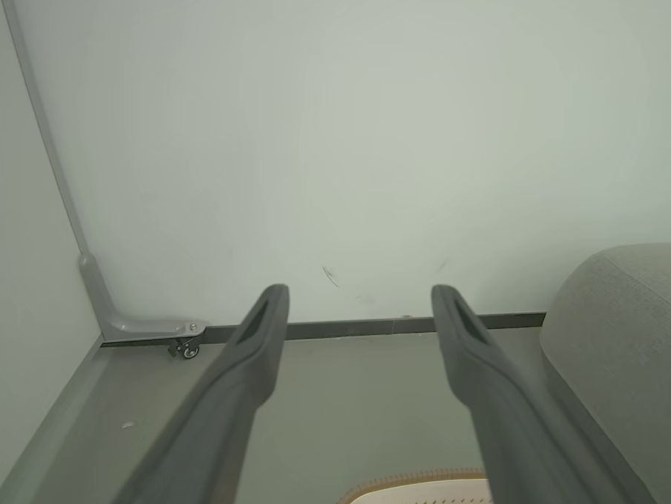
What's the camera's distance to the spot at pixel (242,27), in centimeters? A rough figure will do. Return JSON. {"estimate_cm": 62}
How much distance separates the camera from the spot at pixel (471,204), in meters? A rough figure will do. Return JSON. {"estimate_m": 0.76}
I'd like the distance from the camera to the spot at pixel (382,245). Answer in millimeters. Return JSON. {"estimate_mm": 798}
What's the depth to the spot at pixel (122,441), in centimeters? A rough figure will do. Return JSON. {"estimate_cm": 64}
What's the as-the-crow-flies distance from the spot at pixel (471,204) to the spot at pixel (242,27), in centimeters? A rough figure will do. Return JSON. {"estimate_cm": 54}
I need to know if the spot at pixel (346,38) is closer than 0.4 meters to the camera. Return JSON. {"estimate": false}
